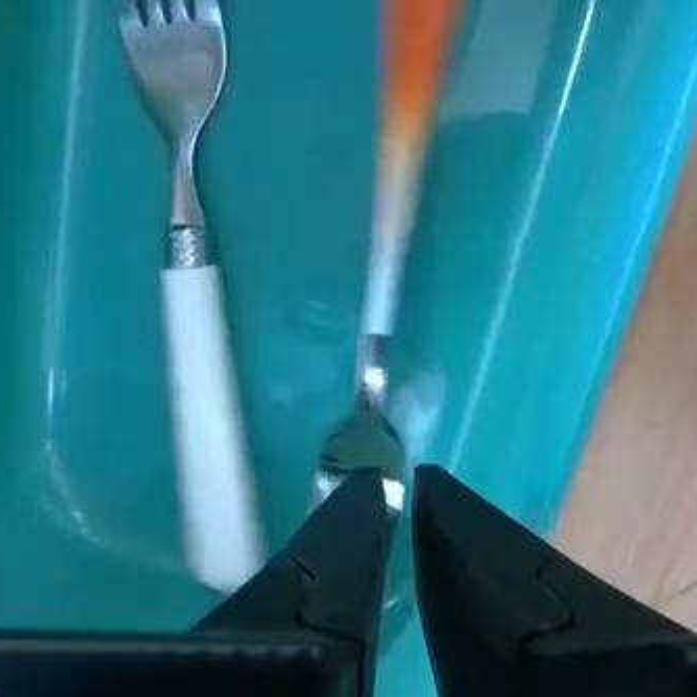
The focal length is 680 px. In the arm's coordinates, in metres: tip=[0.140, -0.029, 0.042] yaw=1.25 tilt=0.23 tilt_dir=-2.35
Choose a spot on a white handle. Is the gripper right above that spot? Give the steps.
White handle: at (215, 481)
Going straight down, the gripper lands at: (433, 407)
Offset right in the image ≈ -0.052 m
Offset up in the image ≈ -0.019 m
Image right, in the arm's axes = (cos(yaw), sin(yaw)) = (cos(1.25), sin(1.25)) = (0.315, 0.949)
Image up, in the arm's axes = (-sin(yaw), cos(yaw)) = (-0.949, 0.315)
Move = offset right × image right + offset up × image up = -0.052 × (0.315, 0.949) + (-0.019) × (-0.949, 0.315) = (0.002, -0.055) m
New position = tip + move = (0.140, -0.029) + (0.002, -0.055) = (0.142, -0.084) m
Distance to move = √(0.002² + (-0.055)²) = 0.055 m
Lined up (within 0.02 m)? 0.055 ≥ 0.02, so no
